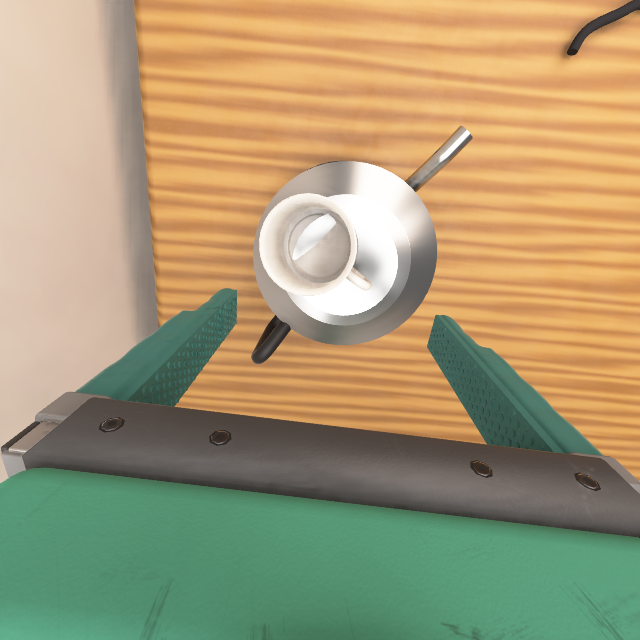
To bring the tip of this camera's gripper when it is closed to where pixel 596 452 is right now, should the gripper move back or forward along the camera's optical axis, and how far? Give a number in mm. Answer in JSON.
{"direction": "back", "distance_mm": 112}

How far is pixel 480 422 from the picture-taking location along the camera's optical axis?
136 mm

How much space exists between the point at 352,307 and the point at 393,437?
0.255 metres

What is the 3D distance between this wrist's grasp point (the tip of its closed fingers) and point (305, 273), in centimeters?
11.6

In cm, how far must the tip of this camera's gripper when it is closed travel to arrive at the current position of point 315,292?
5.6

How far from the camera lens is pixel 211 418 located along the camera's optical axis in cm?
7.5

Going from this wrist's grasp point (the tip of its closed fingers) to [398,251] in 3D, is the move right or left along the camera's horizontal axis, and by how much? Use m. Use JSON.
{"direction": "right", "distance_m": 0.068}

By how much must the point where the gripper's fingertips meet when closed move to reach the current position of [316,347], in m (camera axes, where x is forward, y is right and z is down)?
(0.373, -0.016, 0.052)

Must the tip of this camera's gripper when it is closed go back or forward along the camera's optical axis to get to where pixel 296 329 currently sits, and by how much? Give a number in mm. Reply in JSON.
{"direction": "forward", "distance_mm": 147}

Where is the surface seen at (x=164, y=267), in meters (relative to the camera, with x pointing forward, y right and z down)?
(0.536, -0.265, -0.089)

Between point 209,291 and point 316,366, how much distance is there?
9.31 inches

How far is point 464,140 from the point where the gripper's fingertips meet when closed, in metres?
0.201

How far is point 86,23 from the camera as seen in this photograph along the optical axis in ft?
1.262

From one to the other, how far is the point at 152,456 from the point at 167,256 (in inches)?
21.01

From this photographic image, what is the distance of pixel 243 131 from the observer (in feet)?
1.501

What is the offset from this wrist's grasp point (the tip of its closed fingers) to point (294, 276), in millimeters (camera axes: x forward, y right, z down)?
(93, -34, -41)

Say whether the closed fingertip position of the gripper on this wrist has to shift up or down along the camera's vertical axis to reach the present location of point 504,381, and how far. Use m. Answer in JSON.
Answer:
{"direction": "down", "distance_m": 0.026}

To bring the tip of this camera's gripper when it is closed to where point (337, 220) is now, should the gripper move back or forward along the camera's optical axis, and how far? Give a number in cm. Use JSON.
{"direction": "forward", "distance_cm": 8.7}

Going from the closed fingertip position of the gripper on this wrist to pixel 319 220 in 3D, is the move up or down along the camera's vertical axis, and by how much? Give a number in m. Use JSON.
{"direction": "up", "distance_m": 0.093}

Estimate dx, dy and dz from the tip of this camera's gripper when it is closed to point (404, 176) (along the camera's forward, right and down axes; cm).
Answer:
(26.3, 11.7, -21.4)
